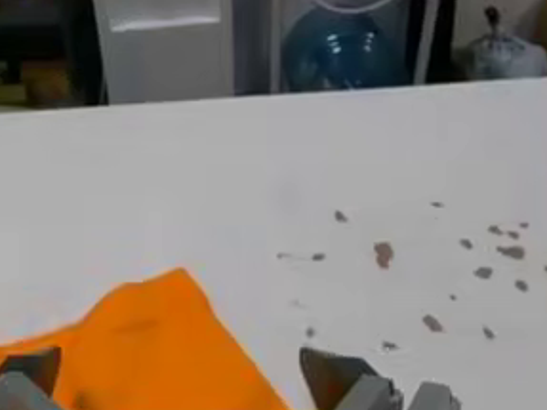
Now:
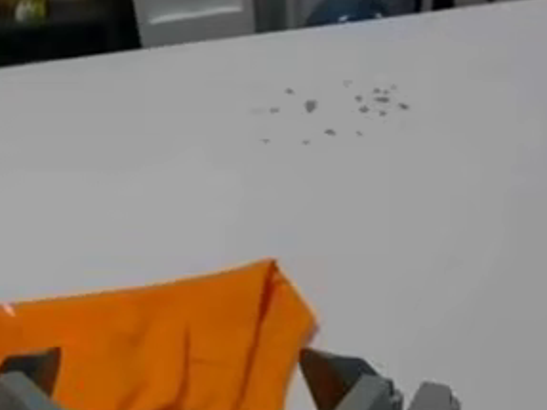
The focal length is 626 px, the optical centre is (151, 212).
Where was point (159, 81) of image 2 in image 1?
[118, 171]
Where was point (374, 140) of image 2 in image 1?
[523, 355]
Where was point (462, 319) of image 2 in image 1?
out of view
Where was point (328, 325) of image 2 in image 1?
out of view
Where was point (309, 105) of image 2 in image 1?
[381, 252]
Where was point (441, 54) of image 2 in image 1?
out of view
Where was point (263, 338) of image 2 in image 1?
out of view
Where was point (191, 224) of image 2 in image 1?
out of view
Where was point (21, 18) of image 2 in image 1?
out of view
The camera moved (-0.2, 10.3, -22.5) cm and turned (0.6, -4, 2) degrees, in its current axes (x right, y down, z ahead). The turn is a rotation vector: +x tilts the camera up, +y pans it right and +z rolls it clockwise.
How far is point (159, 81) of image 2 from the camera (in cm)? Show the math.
Match in image 1: (118, 171)
Lens distortion: small
With the camera's turn undone = (118, 171) rotated by (-0.6, 4, -2) degrees = (160, 178)
Parallax in y = 178 - 81 = 97 px
Pixels from centre = 178 - 212 = -34 px
Depth = (focal length · move down - pixels from centre · move ahead) / parallax = (626 · 10.3 - (-34) · (-22.5)) / 97 = (6447.8 - 765) / 97 = 5682.8 / 97 = 58.6 cm
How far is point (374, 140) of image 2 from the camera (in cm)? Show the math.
Match in image 1: (523, 355)
Lens distortion: small
With the camera's turn undone = (523, 355) rotated by (-0.6, 4, -2) degrees = (591, 354)
Parallax in x = 591 - 374 = 217 px
Pixels from centre = 591 - 151 = 440 px
Depth = (focal length · move right - pixels from centre · move ahead) / parallax = (626 · (-0.2) - 440 · (-22.5)) / 217 = (-125.2 - (-9900)) / 217 = 9774.8 / 217 = 45.0 cm
